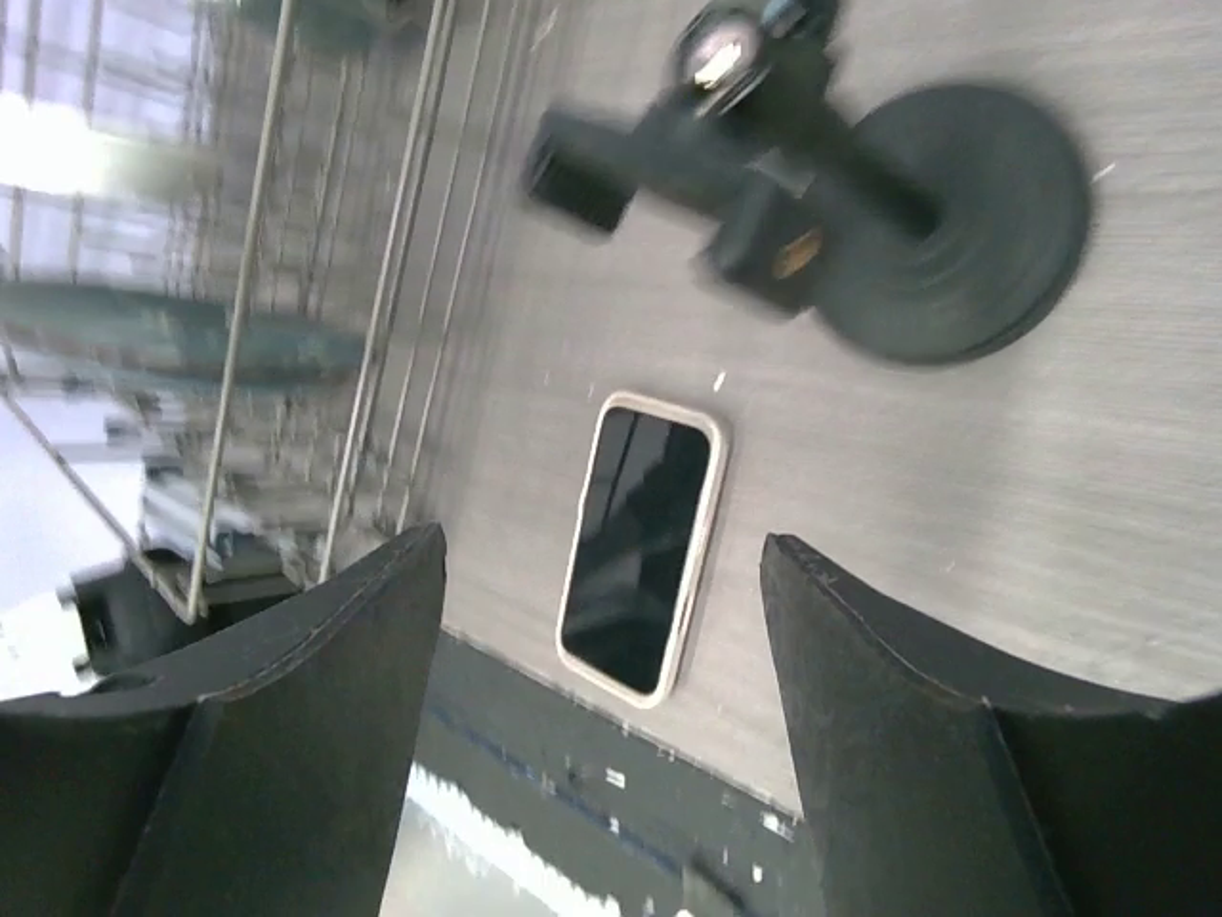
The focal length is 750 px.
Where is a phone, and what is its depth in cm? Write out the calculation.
Pixel: (655, 472)
Opposite edges: (606, 688), (671, 403)
Apparent span = sqrt((671 - 606)^2 + (688 - 403)^2) = 292 px
Actual span ≈ 15.7 cm
Depth = focal length * actual span / apparent span = 750 * 15.7 / 292 = 40.3 cm
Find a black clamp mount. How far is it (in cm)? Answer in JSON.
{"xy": [927, 224], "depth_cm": 27.7}
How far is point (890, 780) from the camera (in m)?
0.081
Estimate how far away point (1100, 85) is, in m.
0.266
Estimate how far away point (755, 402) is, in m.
0.351
